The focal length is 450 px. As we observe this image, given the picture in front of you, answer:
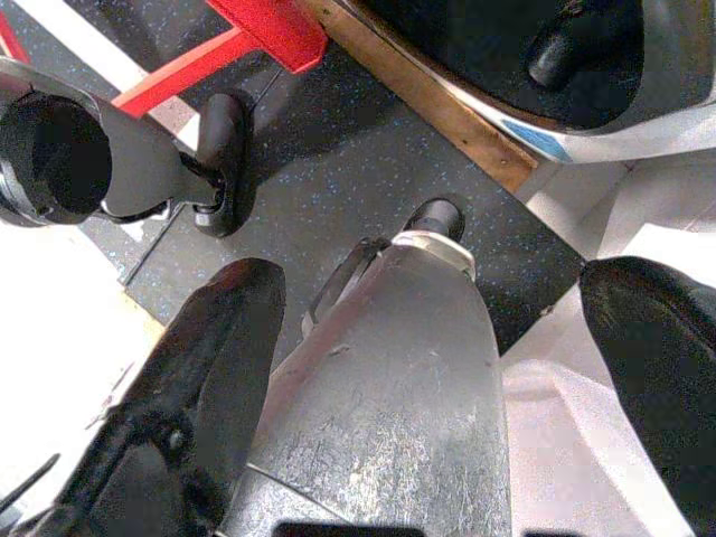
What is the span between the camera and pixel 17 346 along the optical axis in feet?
2.392

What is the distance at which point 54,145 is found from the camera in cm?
26.4

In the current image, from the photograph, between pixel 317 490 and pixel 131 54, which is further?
pixel 131 54

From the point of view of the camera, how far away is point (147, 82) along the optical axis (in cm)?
47.8

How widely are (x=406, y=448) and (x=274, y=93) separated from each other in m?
0.576

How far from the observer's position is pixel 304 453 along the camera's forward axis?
91mm

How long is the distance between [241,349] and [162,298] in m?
0.656

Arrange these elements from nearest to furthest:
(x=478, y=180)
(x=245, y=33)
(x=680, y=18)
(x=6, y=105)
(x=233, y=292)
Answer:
(x=233, y=292) → (x=680, y=18) → (x=6, y=105) → (x=245, y=33) → (x=478, y=180)

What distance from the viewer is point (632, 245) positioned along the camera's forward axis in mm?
343

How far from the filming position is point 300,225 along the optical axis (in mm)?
617

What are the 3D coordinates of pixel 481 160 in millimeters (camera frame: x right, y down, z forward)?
(167, -142, 620)

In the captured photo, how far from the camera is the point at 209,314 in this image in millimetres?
69

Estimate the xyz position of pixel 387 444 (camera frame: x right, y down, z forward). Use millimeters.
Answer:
(6, 40, 101)

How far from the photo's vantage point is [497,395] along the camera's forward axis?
0.129 meters

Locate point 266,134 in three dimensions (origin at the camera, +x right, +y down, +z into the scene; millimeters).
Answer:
(-125, -174, 607)

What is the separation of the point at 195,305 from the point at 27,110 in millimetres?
258

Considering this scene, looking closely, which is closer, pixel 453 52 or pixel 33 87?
pixel 33 87

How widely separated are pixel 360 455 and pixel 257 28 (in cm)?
47.2

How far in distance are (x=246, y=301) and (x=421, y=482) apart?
0.055 metres

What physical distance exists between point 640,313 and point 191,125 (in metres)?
0.633

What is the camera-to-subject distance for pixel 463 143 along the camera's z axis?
61.6cm

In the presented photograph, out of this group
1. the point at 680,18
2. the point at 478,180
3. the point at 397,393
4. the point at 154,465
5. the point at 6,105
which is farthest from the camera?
the point at 478,180

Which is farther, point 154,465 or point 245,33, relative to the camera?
point 245,33
